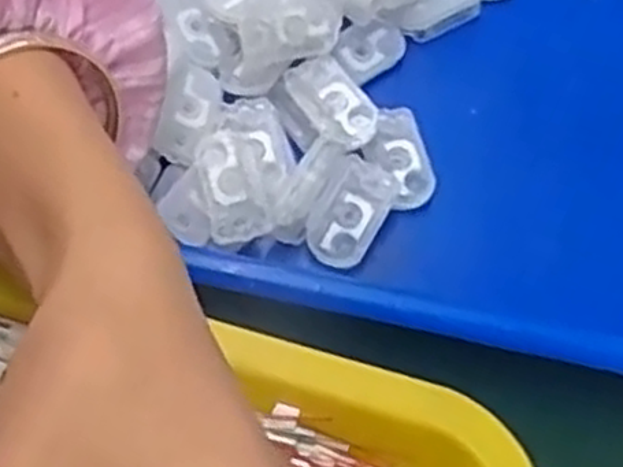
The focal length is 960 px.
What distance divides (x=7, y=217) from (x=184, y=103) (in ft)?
0.392

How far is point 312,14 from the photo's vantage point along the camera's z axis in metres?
0.346

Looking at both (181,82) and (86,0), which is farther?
(181,82)

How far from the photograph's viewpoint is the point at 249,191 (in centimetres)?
31.4

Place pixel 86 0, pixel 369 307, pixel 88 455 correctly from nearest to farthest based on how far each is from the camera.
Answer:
pixel 88 455 → pixel 86 0 → pixel 369 307

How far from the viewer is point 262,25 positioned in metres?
0.336

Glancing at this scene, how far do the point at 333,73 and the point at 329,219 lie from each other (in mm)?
56

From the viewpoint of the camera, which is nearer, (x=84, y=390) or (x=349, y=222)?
(x=84, y=390)

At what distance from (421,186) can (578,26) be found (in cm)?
11.5

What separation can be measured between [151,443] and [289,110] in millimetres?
202

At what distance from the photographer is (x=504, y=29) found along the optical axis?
393 mm

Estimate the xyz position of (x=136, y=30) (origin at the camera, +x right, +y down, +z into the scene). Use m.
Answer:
(-0.051, -0.060, 0.277)

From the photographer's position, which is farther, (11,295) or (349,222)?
(349,222)

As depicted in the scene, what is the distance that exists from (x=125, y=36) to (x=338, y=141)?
3.58 inches

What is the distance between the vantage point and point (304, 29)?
34.5 centimetres

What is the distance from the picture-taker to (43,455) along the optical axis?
16.5 centimetres

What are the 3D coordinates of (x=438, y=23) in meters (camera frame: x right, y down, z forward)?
(0.049, -0.081, 0.374)

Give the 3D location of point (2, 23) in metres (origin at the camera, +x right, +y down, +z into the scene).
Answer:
(-0.083, -0.056, 0.249)

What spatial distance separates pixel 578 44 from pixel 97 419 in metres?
0.304

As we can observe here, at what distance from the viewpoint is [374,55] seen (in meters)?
0.362

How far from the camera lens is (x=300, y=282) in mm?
303

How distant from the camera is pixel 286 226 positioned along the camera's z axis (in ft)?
1.071

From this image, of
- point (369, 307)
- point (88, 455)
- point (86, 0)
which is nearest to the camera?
point (88, 455)
